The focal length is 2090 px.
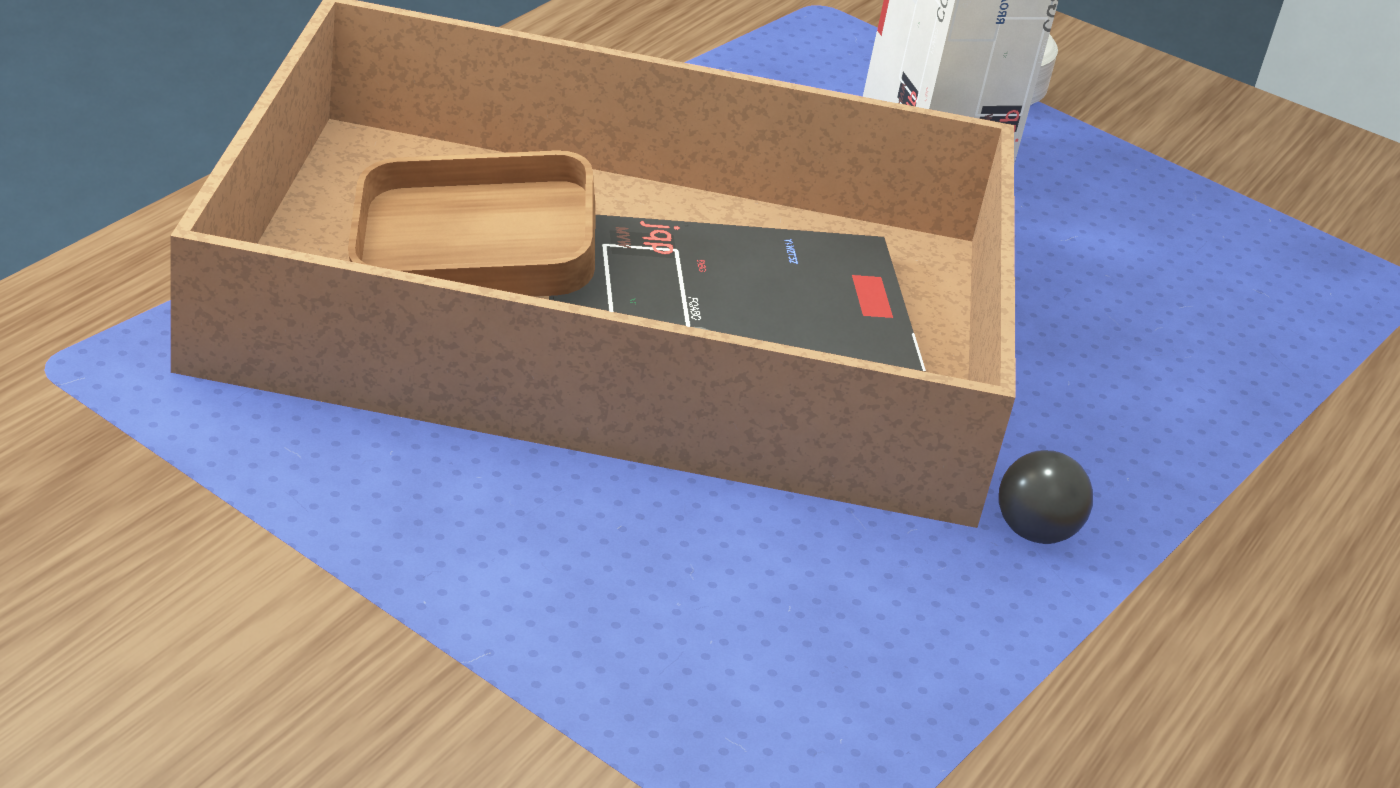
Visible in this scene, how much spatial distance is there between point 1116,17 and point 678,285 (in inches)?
87.10

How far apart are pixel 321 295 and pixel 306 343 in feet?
0.09

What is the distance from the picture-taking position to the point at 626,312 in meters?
1.03

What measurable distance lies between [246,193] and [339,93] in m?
0.16

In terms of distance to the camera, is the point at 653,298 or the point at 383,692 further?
the point at 653,298

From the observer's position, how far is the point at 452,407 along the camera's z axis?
3.151 ft

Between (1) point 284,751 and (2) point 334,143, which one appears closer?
(1) point 284,751

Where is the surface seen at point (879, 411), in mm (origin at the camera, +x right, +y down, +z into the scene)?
(80, 8, 933)

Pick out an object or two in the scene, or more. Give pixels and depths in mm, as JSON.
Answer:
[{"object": "tray", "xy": [480, 219], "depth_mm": 1072}]

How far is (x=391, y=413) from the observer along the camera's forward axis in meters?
0.97

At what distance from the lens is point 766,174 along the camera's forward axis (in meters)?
1.16

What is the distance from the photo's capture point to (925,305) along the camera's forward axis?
1107mm

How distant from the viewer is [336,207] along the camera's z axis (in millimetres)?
1100

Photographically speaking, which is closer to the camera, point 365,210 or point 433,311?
point 433,311

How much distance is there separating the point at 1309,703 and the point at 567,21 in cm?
66.0

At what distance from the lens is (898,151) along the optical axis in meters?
1.14

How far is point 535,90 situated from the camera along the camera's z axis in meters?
1.15

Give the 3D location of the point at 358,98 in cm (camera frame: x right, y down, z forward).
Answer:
(-19.0, -16.4, 116.4)
